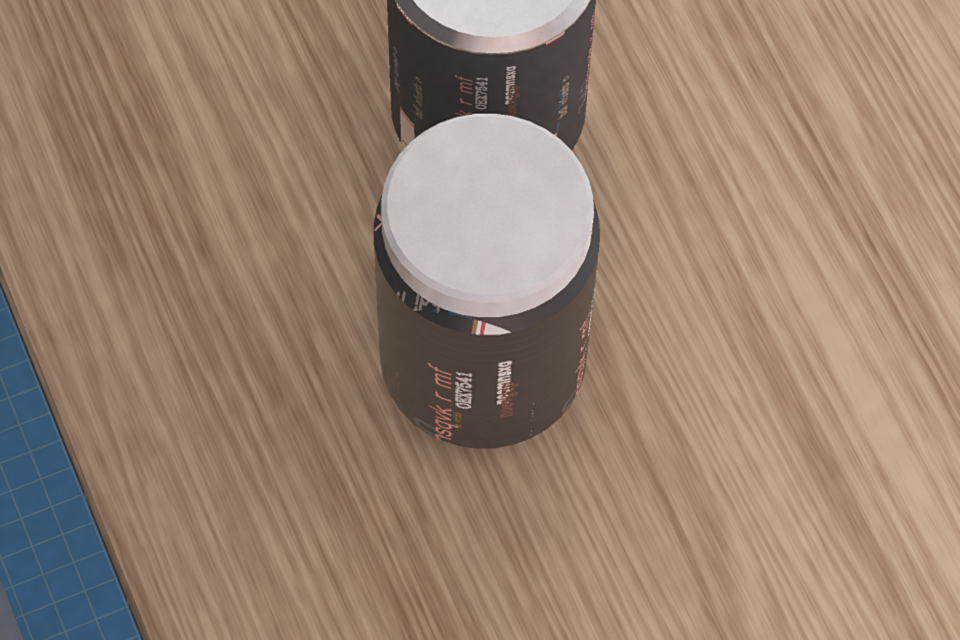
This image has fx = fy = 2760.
- depth separation the jar @ column 485, row 279 to pixel column 238, row 152: 15.9 cm
- range the jar @ column 485, row 279 to pixel column 432, row 577: 13.7 cm
- depth to pixel column 407, row 289: 90.2 cm
- viewer distance to pixel column 402, row 98: 100.5 cm
- point-to-point distance pixel column 445, row 233–pixel column 481, row 202: 1.6 cm
- dist pixel column 407, row 289 to pixel column 402, row 98: 12.5 cm
- depth to pixel column 432, row 577: 97.2 cm
- depth to pixel column 126, row 365: 100.5 cm
